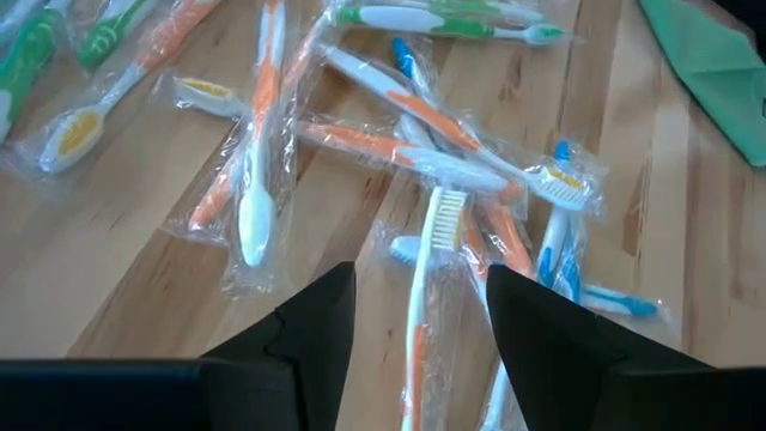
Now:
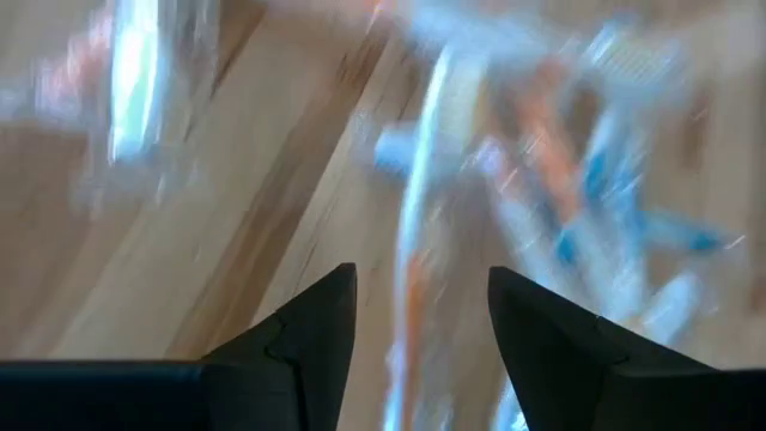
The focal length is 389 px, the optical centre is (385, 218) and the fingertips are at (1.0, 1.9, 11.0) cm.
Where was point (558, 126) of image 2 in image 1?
[516, 233]
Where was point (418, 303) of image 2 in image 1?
[422, 358]
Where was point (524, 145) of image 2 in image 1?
[494, 245]
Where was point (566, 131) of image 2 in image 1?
[523, 236]
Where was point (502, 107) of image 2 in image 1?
[476, 220]
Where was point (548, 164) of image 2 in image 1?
[511, 260]
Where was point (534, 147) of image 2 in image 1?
[500, 247]
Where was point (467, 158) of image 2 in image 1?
[454, 254]
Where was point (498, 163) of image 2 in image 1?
[475, 258]
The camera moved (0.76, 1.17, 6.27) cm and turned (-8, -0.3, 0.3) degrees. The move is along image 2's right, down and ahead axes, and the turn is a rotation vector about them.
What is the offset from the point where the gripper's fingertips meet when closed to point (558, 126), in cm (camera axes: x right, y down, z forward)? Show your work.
In image 1: (516, 233)
Lens distortion: small
Without the rotation = (516, 233) rotated by (8, 0.3, -0.3) degrees = (519, 178)
Disparity in y = 178 − 126 = 52 px
Pixels from centre = 178 − 218 = -40 px
Depth = (focal length × move down − pixels from centre × move ahead) / disparity = (389 × 1.17 − (-40) × 6.27) / 52 = (455.13 − (-250.8)) / 52 = 705.93 / 52 = 13.6 cm
Right of the camera = (x − centre x) × depth / focal length = (558 − 385) × 13.6 / 389 = 6.0 cm
Down from the camera = (y − centre y) × depth / focal length = (126 − 218) × 13.6 / 389 = -3.2 cm
Offset = (right, down, depth) − fingertips = (6.0, -3.2, 13.6) − (1.0, 1.9, 11.0) = (5.0, -5.1, 2.6) cm
Would the fingertips close on that exact spot? no
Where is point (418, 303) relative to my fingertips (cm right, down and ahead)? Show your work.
In image 1: (422, 358)
Lens distortion: small
Without the rotation = (422, 358) rotated by (8, 0.3, -0.3) degrees = (423, 299)
Disparity in x = 423 − 418 = 5 px, too small to triangulate
Depth by eye ≈ 14.0 cm
Right of the camera = (x − centre x) × depth / focal length = (418 − 385) × 14.0 / 389 = 1.2 cm
Down from the camera = (y − centre y) × depth / focal length = (303 − 218) × 14.0 / 389 = 3.1 cm
Offset = (right, down, depth) − fingertips = (1.2, 3.1, 14.0) − (1.0, 1.9, 11.0) = (0.2, 1.2, 3.0) cm
Would the fingertips close on that exact spot? no
